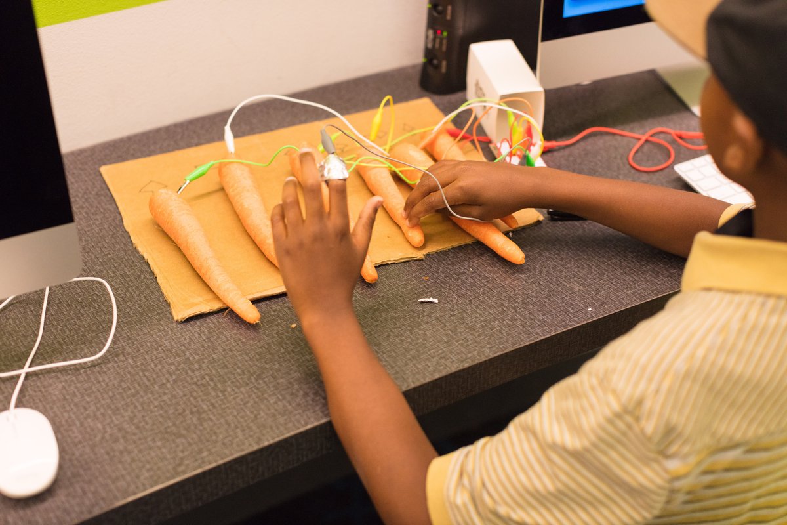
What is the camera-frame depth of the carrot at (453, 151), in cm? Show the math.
Edges: (424, 135), (518, 224)
Actual size across the view ~ 18.8 cm
Size in the image = sqrt((518 - 424)**2 + (224 - 135)**2) = 129 px
Focal length ~ 740 px
Distance = focal length * actual size / size in the image = 740 * 18.8 / 129 = 107.8 cm
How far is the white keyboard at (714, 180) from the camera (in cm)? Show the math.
Edges: (674, 166), (753, 202)
Actual size across the view ~ 12.2 cm
Size in the image = sqrt((753 - 674)**2 + (202 - 166)**2) = 87 px
Distance = focal length * actual size / size in the image = 740 * 12.2 / 87 = 103.8 cm
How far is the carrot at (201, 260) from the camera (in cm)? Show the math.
Edges: (154, 192), (259, 321)
Actual size across the view ~ 19.9 cm
Size in the image = sqrt((259 - 154)**2 + (321 - 192)**2) = 166 px
Distance = focal length * actual size / size in the image = 740 * 19.9 / 166 = 88.7 cm
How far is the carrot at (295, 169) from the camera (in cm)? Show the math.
Edges: (297, 150), (367, 282)
Actual size across the view ~ 18.8 cm
Size in the image = sqrt((367 - 297)**2 + (282 - 150)**2) = 149 px
Distance = focal length * actual size / size in the image = 740 * 18.8 / 149 = 93.4 cm
